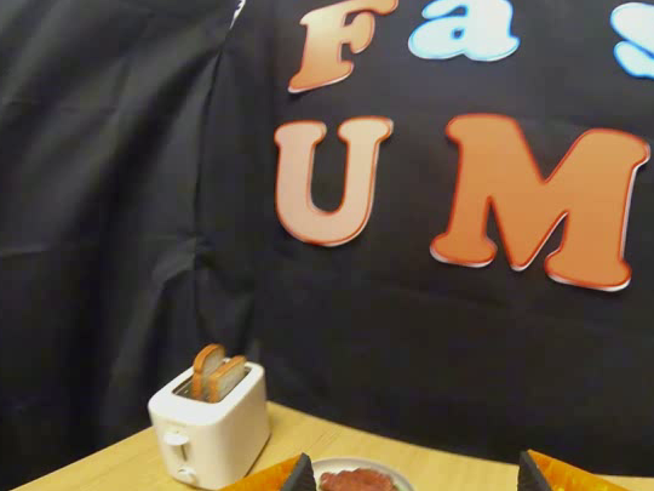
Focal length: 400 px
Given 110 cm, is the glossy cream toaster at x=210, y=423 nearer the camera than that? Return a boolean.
true

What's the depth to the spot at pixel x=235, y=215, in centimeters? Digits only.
105.5

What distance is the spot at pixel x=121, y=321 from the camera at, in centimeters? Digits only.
98.9

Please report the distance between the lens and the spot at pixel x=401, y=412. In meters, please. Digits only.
0.817

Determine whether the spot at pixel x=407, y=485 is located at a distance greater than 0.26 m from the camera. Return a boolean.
true

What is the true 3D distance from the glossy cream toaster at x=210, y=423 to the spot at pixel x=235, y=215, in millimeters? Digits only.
688

